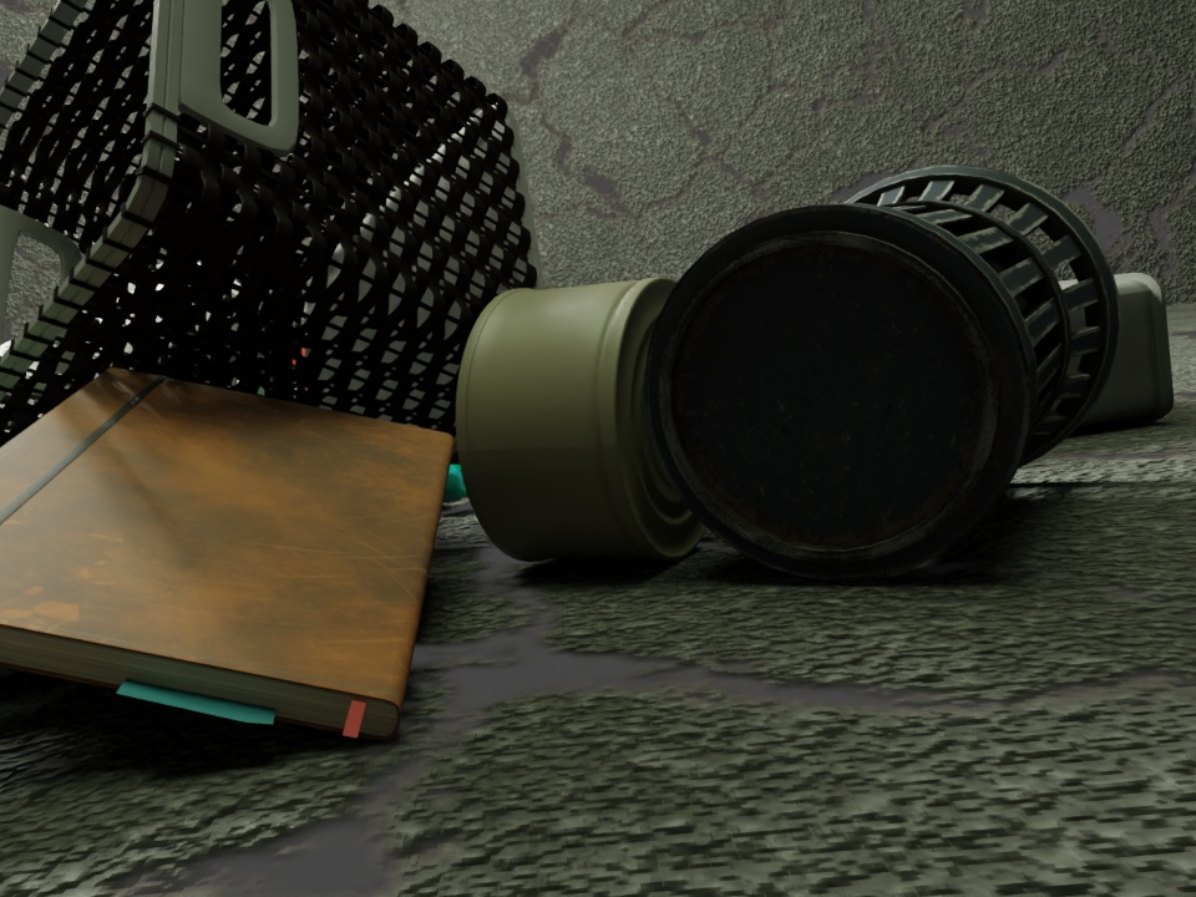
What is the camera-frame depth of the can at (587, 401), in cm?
51.7
